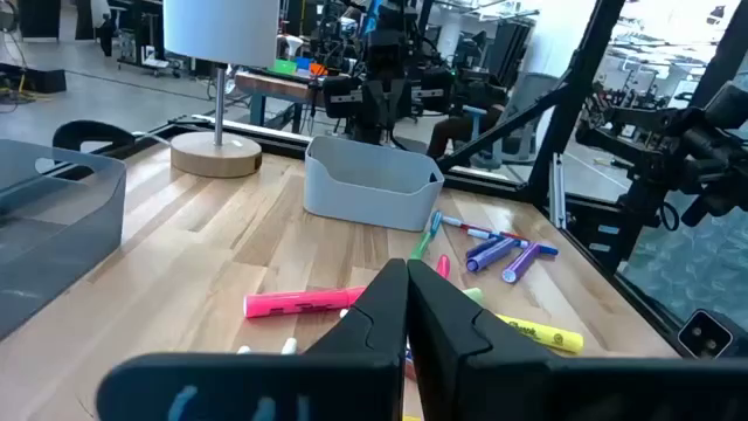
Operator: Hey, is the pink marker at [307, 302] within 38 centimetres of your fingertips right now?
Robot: yes
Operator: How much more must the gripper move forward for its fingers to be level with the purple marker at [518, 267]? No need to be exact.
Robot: Still 0.34 metres.
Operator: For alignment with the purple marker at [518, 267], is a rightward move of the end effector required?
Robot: yes
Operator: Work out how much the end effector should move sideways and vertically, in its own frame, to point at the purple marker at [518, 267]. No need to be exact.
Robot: Move the gripper 0.17 metres to the right and 0.17 metres down.
